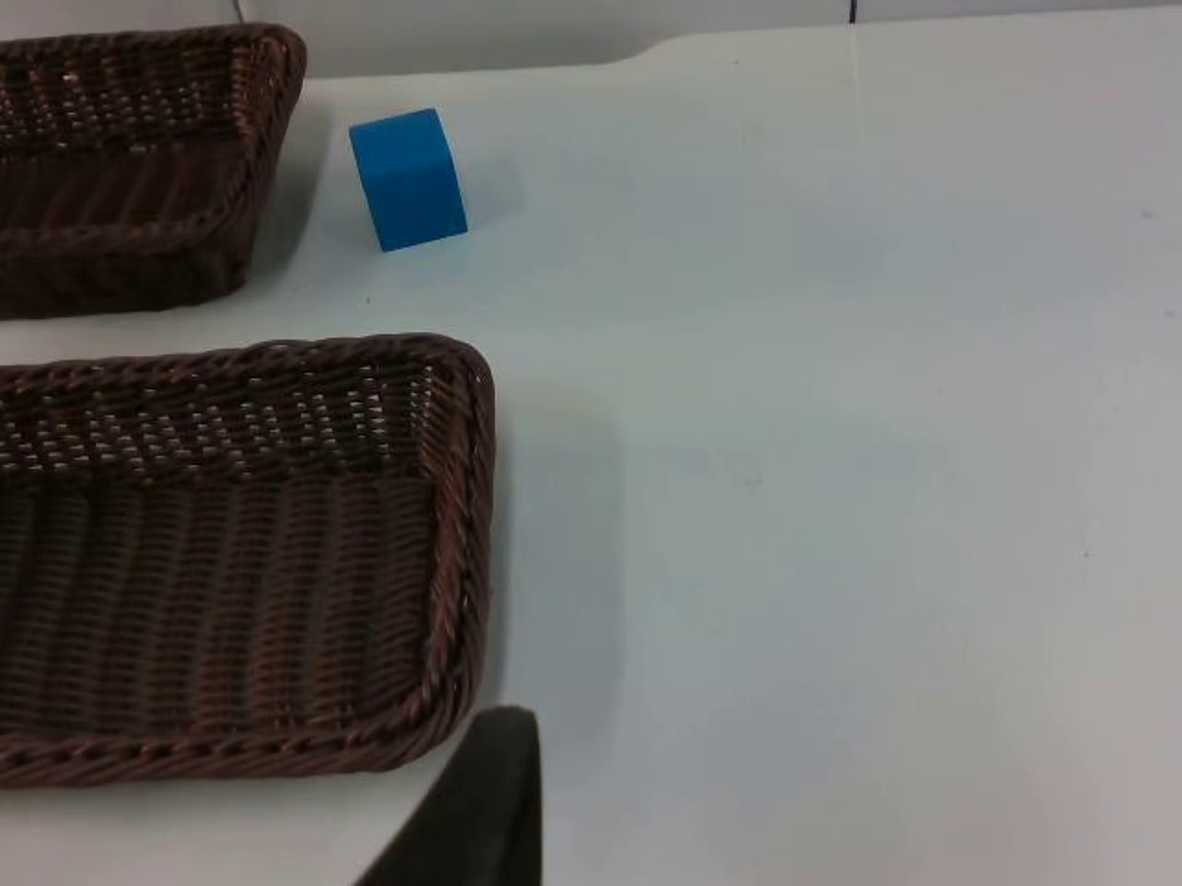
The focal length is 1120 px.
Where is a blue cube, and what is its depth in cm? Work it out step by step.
Pixel: (403, 157)
Edge pixels: (393, 117), (424, 241)
Size in pixels = √((424 - 393)² + (241 - 117)²) = 128 px
True size ≈ 6.6 cm
Distance from the camera = focal length · true size / size in pixels = 1120 · 6.6 / 128 = 57.8 cm
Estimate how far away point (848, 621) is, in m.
0.44
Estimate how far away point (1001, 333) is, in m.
0.54
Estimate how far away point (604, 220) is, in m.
0.62
